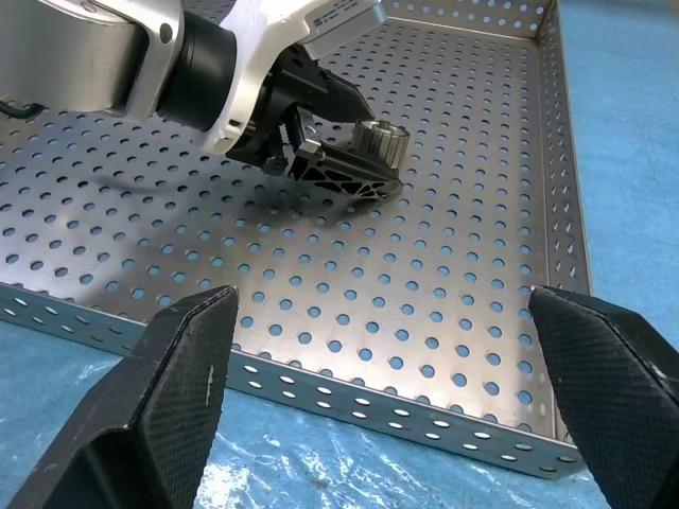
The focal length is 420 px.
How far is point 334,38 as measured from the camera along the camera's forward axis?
0.690 feet

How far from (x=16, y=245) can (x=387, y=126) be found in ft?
0.736

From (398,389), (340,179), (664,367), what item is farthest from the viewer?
(340,179)

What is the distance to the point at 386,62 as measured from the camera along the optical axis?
1.196ft

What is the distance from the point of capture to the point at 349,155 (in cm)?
22.8

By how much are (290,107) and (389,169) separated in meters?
0.075

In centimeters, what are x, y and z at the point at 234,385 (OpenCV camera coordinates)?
(-4.3, 5.9, 18.7)

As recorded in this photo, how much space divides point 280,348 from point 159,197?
0.419ft

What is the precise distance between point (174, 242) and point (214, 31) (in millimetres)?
112

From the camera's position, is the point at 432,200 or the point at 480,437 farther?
the point at 432,200

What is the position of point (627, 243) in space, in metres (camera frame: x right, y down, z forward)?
(0.181, -0.007, 0.249)

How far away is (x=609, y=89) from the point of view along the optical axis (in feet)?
1.145

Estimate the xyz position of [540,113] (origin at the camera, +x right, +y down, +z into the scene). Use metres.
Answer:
(0.162, -0.108, 0.316)

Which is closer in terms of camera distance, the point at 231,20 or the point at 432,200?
the point at 231,20

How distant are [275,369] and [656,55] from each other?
467 mm

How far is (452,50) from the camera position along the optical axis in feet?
1.244

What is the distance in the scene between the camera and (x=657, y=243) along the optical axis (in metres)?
0.250

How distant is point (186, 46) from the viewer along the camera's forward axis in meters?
0.177

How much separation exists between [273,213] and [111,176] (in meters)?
0.110

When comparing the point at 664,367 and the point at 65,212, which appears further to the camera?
the point at 65,212

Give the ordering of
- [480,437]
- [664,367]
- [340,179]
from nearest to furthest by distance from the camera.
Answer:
[664,367] < [480,437] < [340,179]

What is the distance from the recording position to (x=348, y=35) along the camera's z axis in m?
0.212

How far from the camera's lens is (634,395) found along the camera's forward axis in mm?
65
